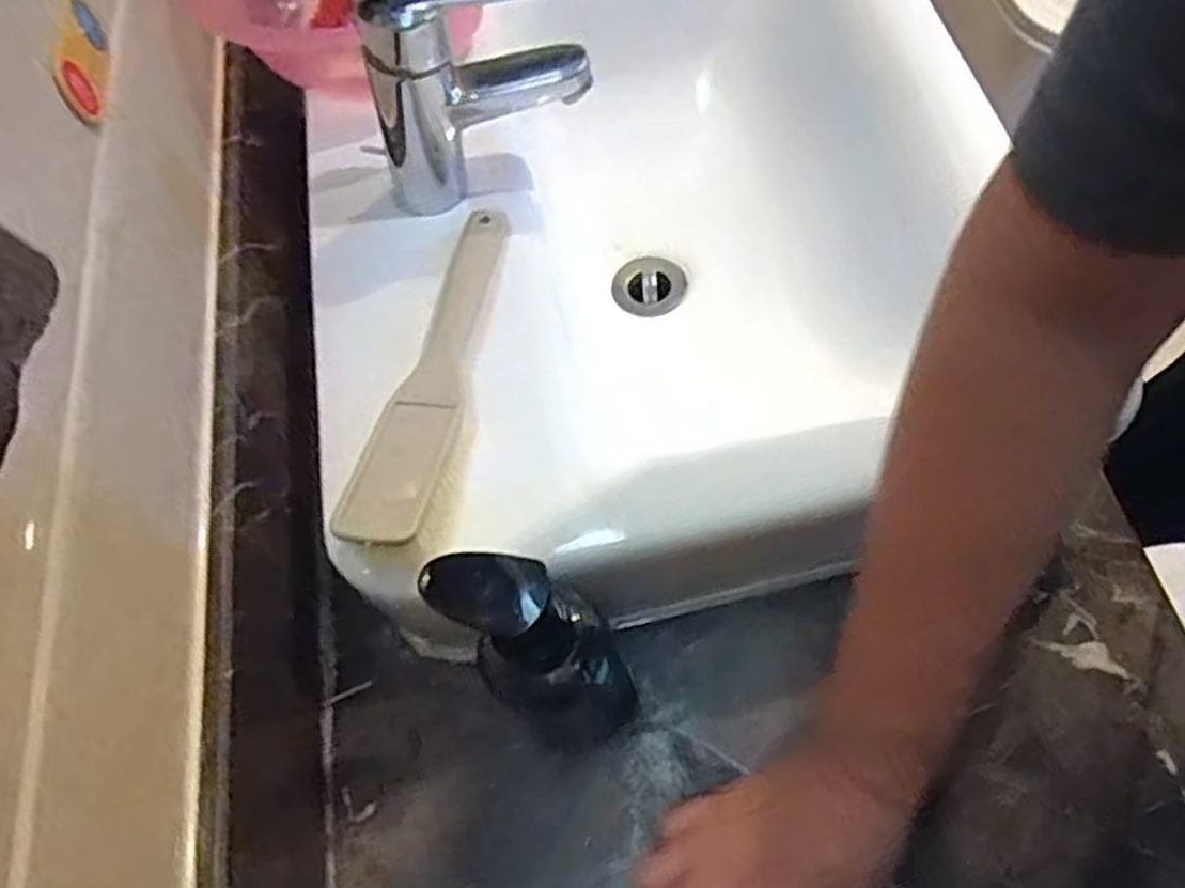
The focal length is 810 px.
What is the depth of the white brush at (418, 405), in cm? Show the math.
Opposite edges: (509, 225), (362, 547)
Real size across the line of sight ≈ 18.2 cm
Size in the image = √((509 − 362)² + (547 − 225)²) = 354 px
Distance = focal length × real size / size in the image = 810 × 18.2 / 354 = 41.6 cm
